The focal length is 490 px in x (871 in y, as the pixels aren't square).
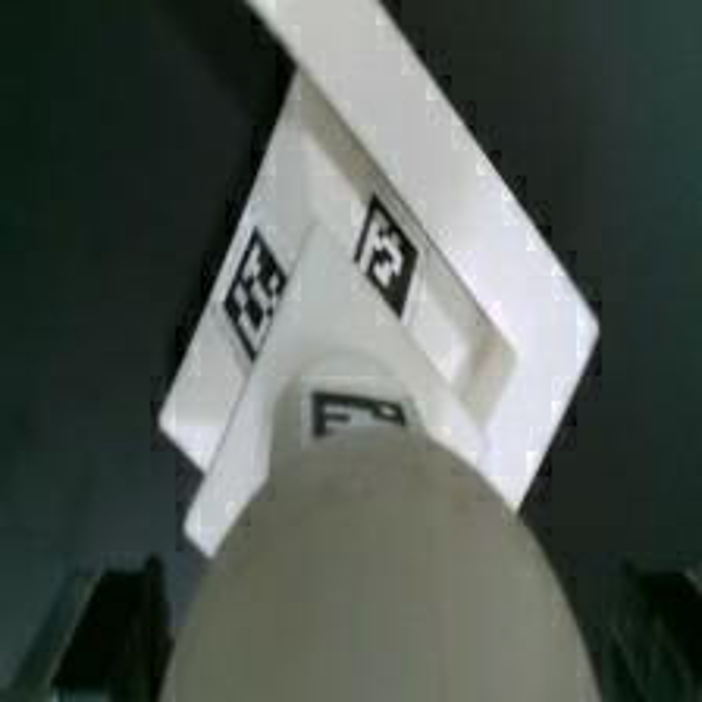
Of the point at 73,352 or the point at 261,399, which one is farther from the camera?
the point at 73,352

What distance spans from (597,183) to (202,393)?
0.15m

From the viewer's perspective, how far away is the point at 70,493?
18.2cm

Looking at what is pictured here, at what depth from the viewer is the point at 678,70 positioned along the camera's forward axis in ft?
0.60

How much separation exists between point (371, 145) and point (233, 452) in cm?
6.4

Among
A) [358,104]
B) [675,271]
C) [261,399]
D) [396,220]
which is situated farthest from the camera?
[675,271]

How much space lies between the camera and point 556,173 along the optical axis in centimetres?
18.4

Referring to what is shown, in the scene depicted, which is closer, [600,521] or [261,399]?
[261,399]

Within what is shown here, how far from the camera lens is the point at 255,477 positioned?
4.95 inches

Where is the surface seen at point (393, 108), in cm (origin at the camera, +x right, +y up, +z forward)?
(1.1, 3.9, 14.5)

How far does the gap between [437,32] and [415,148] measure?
0.04 m

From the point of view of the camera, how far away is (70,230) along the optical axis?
0.555 feet

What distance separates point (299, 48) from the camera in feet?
0.46

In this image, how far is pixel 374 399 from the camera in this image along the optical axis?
10.8 centimetres

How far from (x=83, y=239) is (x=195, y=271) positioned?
3.7 cm

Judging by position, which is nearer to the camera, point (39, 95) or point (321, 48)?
point (321, 48)

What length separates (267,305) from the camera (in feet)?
0.54

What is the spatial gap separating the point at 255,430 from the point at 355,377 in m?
0.03

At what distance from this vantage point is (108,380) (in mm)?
178

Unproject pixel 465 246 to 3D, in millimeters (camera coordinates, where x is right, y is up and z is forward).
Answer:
(34, 17, 153)

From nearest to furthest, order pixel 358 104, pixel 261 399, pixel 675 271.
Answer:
pixel 261 399 < pixel 358 104 < pixel 675 271

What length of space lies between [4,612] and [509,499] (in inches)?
7.35

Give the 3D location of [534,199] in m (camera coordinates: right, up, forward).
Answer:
(0.066, 0.031, 0.185)
